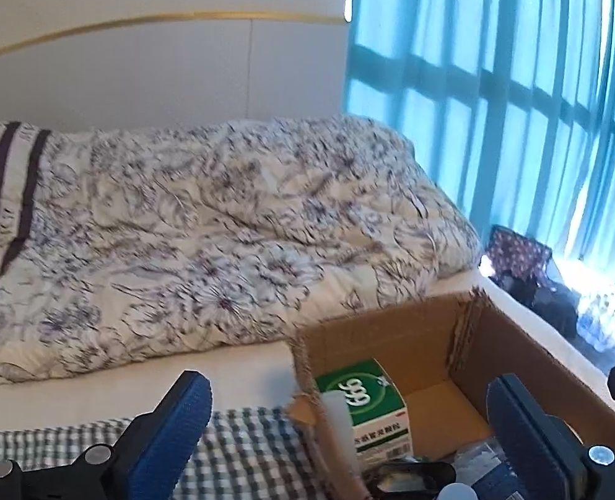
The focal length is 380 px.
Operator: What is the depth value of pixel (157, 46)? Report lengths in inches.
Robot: 39.8 in
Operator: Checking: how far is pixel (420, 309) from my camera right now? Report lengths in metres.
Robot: 0.392 m
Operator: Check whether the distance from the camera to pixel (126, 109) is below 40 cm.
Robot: no
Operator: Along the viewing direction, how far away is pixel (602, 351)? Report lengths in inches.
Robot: 52.4 in
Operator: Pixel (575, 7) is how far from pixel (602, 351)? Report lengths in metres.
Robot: 1.762 m
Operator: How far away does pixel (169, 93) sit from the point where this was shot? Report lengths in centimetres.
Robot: 108.6 cm
